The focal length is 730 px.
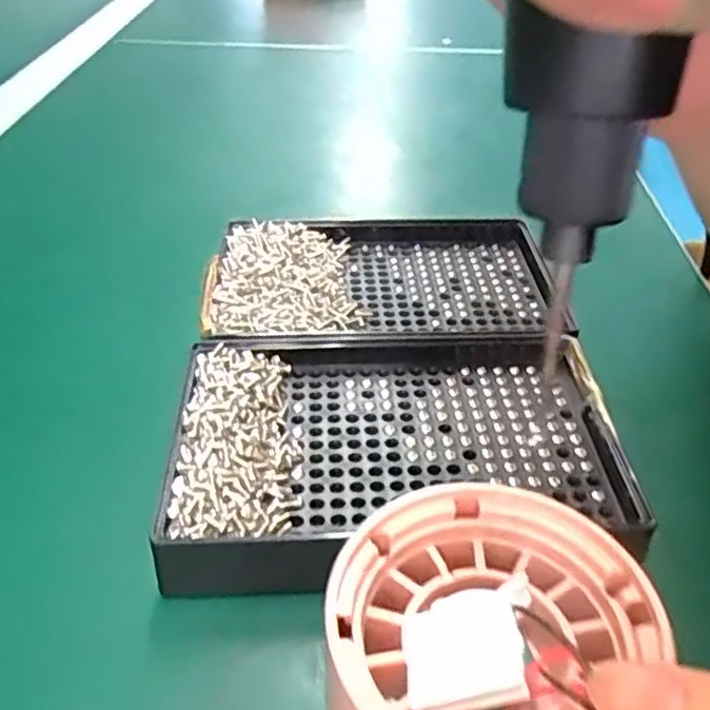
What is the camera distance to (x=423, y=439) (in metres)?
0.232

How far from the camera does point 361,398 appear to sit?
249 mm

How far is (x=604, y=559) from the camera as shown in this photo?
0.486ft

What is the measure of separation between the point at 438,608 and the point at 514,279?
7.47 inches

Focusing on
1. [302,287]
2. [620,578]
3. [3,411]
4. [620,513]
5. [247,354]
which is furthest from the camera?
[3,411]

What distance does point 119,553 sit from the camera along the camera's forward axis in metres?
0.487

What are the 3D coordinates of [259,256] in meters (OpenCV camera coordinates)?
(-0.039, -0.040, 0.297)

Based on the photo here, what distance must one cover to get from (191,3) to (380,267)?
626 millimetres

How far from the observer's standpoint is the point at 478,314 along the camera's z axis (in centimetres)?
28.9

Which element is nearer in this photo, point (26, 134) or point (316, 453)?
point (316, 453)

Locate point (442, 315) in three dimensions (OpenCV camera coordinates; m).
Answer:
(0.034, -0.015, 0.287)

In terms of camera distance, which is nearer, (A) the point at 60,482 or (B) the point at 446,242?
(B) the point at 446,242

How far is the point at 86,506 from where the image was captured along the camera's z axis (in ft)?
1.568

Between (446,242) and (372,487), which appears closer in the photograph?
(372,487)

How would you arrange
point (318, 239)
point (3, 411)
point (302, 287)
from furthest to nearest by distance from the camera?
point (3, 411)
point (318, 239)
point (302, 287)

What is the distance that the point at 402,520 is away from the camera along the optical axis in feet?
0.509

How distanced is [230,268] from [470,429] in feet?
0.379

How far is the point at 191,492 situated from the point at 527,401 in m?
0.115

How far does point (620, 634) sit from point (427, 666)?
4.0 cm

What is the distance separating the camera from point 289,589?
204 mm

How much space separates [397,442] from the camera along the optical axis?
0.761 ft

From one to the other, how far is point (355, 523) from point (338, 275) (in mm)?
125

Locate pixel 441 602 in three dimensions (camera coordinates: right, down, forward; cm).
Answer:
(1.8, 5.0, 14.9)
